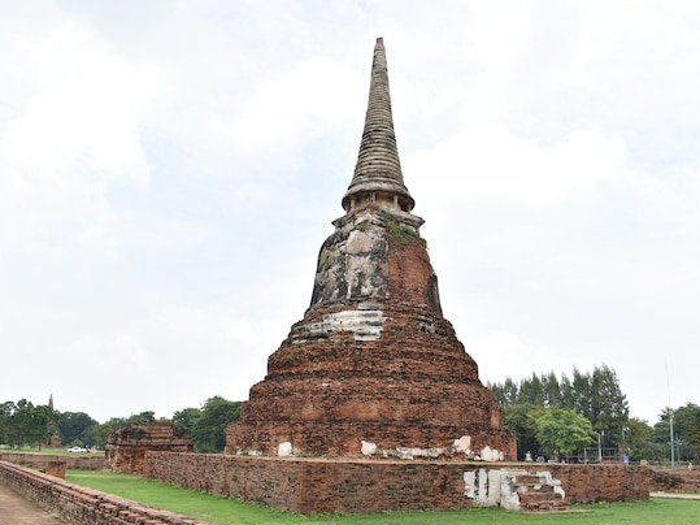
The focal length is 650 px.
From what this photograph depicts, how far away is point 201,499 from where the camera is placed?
537 inches

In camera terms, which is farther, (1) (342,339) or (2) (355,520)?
(1) (342,339)

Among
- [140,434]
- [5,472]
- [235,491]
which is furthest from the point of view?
[140,434]

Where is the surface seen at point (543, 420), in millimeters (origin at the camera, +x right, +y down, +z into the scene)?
(15692, 12788, 52301)

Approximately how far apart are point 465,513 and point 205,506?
488cm

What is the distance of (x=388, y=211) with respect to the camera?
2041cm

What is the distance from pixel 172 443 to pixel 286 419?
31.1 feet

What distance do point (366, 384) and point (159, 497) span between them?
521 cm

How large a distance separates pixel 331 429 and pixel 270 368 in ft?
12.8

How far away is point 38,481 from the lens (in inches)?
556

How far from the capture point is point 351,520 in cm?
1080

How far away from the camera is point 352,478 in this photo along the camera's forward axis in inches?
454

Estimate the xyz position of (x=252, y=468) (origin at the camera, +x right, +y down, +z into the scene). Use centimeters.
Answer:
(-192, 407, 1289)

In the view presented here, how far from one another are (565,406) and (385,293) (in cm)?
4972

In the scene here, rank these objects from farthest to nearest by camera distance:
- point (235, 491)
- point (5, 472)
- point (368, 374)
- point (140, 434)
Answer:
1. point (140, 434)
2. point (5, 472)
3. point (368, 374)
4. point (235, 491)

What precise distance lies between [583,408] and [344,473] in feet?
182

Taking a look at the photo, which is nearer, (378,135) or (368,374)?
(368,374)

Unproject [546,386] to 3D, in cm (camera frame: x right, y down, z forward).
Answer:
(2104, 1330, 6918)

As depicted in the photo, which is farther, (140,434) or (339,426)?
(140,434)

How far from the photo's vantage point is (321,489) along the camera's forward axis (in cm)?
1123

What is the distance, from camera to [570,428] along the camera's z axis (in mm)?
49210

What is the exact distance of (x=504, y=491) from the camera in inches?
521

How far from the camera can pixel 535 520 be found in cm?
1151
